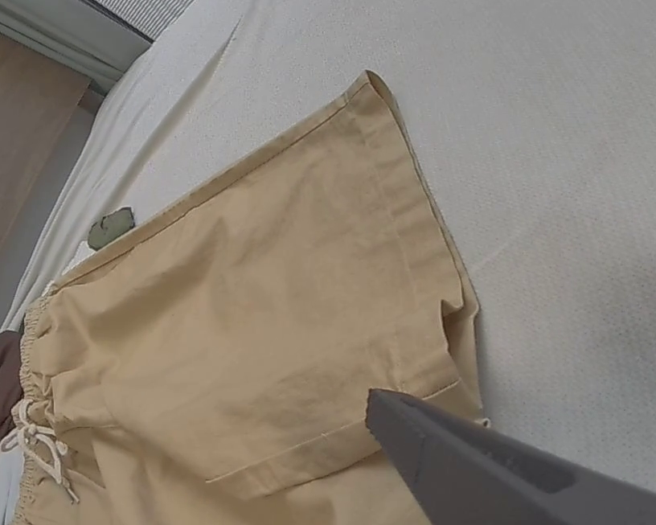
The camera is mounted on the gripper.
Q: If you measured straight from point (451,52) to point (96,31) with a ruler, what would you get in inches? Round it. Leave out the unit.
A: 48
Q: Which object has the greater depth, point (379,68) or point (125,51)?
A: point (125,51)
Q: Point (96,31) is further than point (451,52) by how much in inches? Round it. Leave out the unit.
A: 30
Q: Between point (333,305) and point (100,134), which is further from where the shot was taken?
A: point (100,134)
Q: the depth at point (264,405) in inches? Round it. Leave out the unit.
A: 7
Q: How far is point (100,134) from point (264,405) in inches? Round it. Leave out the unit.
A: 41
